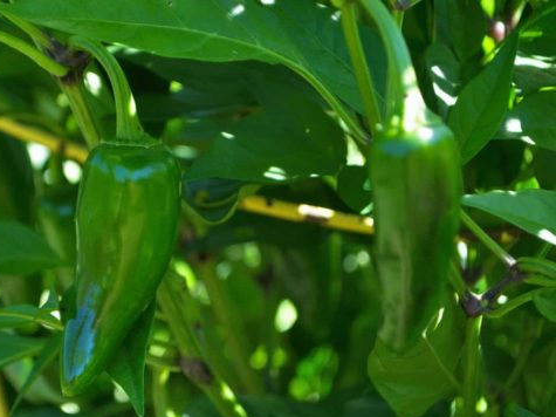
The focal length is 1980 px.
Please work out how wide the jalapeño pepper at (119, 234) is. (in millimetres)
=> 25 millimetres.
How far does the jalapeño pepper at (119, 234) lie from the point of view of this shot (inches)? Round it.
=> 20 inches.
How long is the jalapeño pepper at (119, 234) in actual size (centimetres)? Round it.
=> 9 centimetres.
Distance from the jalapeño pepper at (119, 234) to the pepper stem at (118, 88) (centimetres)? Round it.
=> 4 centimetres.
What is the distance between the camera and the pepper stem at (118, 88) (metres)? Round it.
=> 0.51 metres.
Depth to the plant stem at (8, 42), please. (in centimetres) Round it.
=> 52 centimetres.
